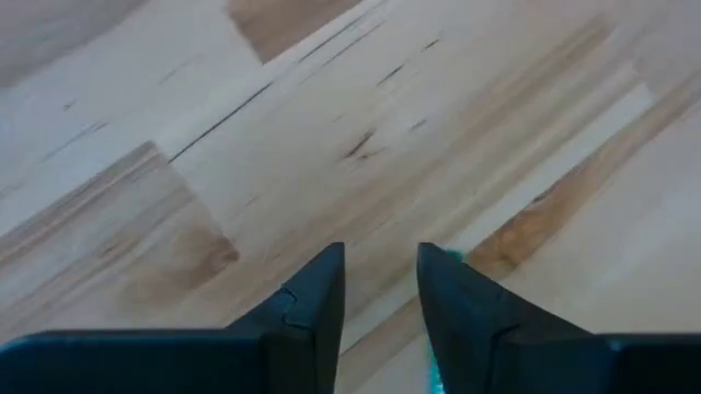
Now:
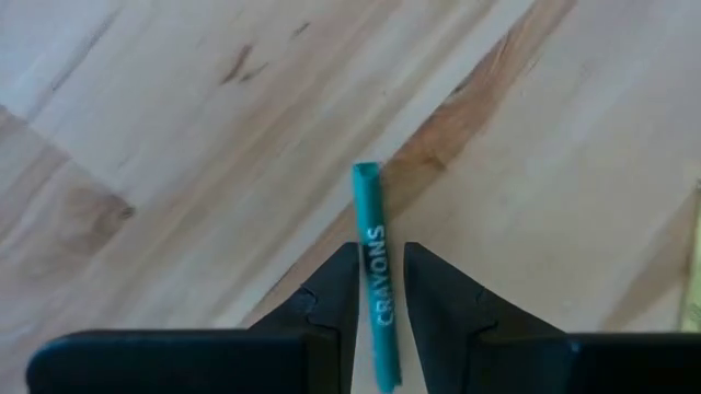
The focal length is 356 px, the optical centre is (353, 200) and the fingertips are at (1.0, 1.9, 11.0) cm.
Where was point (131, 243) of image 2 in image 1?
[228, 285]
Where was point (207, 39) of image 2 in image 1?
[339, 120]
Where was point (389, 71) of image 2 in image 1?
[483, 174]
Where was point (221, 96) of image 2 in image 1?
[339, 170]
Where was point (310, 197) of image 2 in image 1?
[395, 272]
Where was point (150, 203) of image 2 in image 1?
[254, 251]
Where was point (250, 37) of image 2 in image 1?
[376, 124]
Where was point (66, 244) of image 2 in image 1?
[170, 275]
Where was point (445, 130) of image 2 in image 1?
[521, 233]
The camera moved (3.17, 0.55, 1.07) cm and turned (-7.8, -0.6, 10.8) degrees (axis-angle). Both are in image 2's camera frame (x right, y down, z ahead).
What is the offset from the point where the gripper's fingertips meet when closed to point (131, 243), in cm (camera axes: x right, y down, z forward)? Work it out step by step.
In image 1: (228, 285)
Lens distortion: small
With the camera's turn undone = (228, 285) rotated by (7.8, 0.6, -10.8) degrees = (249, 256)
Shift in x = 249 - 131 = 118 px
Pixels from centre = 249 - 353 = -104 px
Depth = (focal length · move right - pixels from centre · move ahead) / shift = (356 · 3.17 - (-104) · 1.07) / 118 = (1128.52 - (-111.28)) / 118 = 1239.8 / 118 = 10.5 cm
Right of the camera = (x - centre x) · depth / focal length = (131 - 353) · 10.5 / 356 = -6.5 cm
Down from the camera = (y - centre y) · depth / focal length = (243 - 200) · 10.5 / 356 = 1.3 cm
Offset = (right, down, depth) - fingertips = (-6.5, 1.3, 10.5) - (1.0, 1.9, 11.0) = (-7.5, -0.6, -0.5) cm
Is that point where the fingertips would close? no
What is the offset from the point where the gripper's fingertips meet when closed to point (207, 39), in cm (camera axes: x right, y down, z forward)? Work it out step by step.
In image 1: (339, 120)
Lens distortion: small
With the camera's turn undone = (339, 120) rotated by (7.8, 0.6, -10.8) degrees = (322, 71)
Shift in x = 322 - 207 = 115 px
Pixels from centre = 322 - 353 = -31 px
Depth = (focal length · move right - pixels from centre · move ahead) / shift = (356 · 3.17 - (-31) · 1.07) / 115 = (1128.52 - (-33.17)) / 115 = 1161.69 / 115 = 10.1 cm
Right of the camera = (x - centre x) · depth / focal length = (207 - 353) · 10.1 / 356 = -4.1 cm
Down from the camera = (y - centre y) · depth / focal length = (39 - 200) · 10.1 / 356 = -4.6 cm
Offset = (right, down, depth) - fingertips = (-4.1, -4.6, 10.1) - (1.0, 1.9, 11.0) = (-5.1, -6.5, -0.9) cm
Is that point where the fingertips would close? no
